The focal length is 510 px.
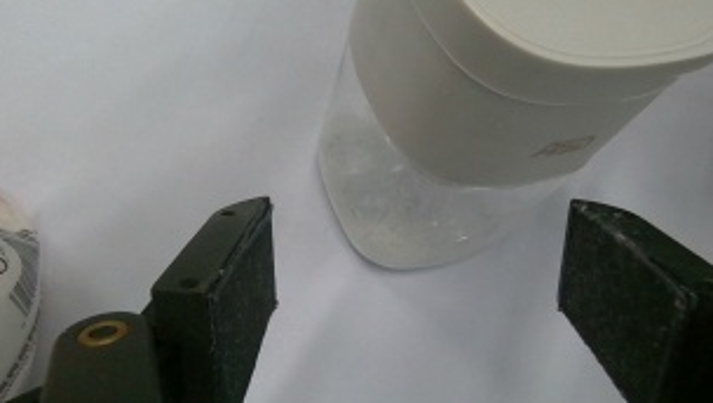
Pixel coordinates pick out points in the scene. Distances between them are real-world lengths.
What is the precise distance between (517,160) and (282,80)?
0.117 m

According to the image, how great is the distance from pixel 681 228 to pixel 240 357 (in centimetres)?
23.4

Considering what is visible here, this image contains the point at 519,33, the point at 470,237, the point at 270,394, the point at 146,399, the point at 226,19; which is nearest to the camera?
the point at 146,399

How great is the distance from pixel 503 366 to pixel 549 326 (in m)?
0.028

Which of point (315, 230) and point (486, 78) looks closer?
point (486, 78)

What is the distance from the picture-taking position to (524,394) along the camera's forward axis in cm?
18.4

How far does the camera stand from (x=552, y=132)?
0.464 feet

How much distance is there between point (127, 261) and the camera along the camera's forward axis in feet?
0.575

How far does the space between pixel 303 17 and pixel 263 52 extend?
0.102ft

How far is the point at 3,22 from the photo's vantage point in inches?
8.30

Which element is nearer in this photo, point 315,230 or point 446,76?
point 446,76

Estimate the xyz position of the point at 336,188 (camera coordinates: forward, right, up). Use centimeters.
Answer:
(20.5, -0.8, 0.5)

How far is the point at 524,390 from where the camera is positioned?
185 millimetres

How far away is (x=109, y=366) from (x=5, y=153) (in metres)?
0.159

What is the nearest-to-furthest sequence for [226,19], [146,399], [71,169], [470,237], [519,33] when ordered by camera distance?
1. [146,399]
2. [519,33]
3. [71,169]
4. [470,237]
5. [226,19]

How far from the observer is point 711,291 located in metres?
0.068

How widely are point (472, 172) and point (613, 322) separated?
82 millimetres

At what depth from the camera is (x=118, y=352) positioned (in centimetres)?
6.5

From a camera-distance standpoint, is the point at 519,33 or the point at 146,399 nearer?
the point at 146,399

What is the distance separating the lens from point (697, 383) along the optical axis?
72mm

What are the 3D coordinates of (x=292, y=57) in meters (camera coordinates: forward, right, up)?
(0.235, -0.029, 0.065)

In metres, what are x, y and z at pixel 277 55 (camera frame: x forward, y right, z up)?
(0.234, -0.035, 0.066)

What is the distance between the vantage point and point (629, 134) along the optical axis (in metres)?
0.261
